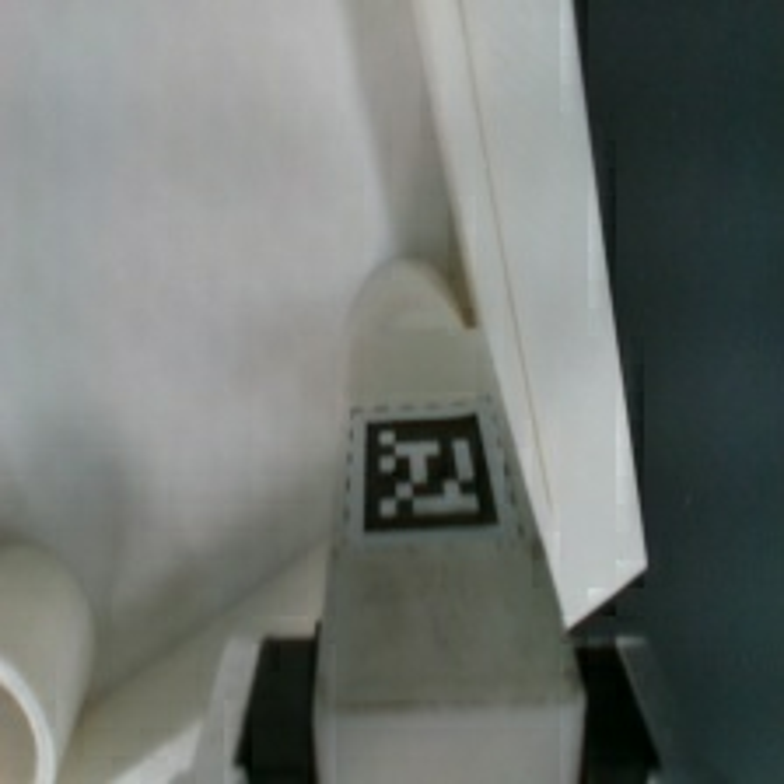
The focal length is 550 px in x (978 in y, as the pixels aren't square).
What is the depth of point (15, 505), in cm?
15.2
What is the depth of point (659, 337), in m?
0.16
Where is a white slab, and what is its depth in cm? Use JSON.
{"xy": [505, 75], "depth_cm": 11.2}
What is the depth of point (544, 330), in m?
0.12
